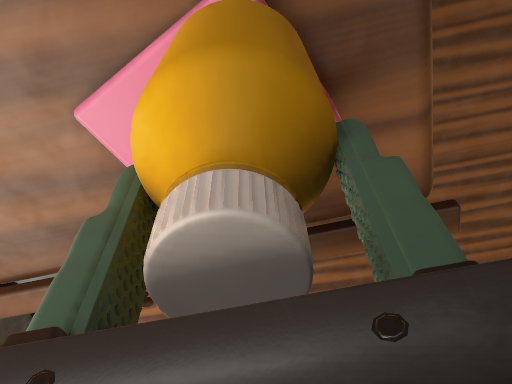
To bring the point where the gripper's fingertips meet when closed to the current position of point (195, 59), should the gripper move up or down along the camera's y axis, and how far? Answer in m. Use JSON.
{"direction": "up", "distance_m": 0.027}

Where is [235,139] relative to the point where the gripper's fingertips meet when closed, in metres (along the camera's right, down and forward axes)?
(-0.001, -0.004, -0.049)

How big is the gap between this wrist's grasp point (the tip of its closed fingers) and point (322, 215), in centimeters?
17.3

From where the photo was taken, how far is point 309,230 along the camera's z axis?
1.021 ft

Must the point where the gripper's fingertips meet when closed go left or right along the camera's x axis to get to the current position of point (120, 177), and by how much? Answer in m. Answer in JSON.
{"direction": "left", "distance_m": 0.041}

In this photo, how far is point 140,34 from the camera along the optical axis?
0.800ft

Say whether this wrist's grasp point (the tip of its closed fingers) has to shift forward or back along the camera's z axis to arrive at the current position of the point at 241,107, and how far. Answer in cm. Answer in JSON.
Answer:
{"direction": "back", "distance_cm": 4.5}

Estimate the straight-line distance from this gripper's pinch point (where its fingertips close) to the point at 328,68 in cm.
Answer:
13.1

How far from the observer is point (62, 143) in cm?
27.8

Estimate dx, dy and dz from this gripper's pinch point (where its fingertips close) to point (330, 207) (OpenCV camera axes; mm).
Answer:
(57, 20, 158)

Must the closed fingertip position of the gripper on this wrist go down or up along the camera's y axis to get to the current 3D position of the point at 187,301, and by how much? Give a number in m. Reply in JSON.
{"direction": "down", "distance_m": 0.031}

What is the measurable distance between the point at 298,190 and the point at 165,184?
34 mm

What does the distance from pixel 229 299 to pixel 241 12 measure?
0.110m

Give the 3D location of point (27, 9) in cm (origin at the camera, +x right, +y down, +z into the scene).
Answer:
(-12.3, -9.9, 23.5)

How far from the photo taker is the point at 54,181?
0.293 metres

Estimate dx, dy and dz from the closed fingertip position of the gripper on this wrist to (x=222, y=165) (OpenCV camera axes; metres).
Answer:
(-0.003, 0.003, -0.060)

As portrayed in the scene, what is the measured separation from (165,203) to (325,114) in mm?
55

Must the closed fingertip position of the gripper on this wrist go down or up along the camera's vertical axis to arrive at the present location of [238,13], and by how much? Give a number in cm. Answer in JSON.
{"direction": "up", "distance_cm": 5.5}

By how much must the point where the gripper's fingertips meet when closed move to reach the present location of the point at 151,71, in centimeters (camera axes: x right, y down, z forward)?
(-5.5, -5.9, 9.3)

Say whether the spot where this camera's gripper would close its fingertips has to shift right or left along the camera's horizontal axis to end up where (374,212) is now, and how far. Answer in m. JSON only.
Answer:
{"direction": "right", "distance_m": 0.031}
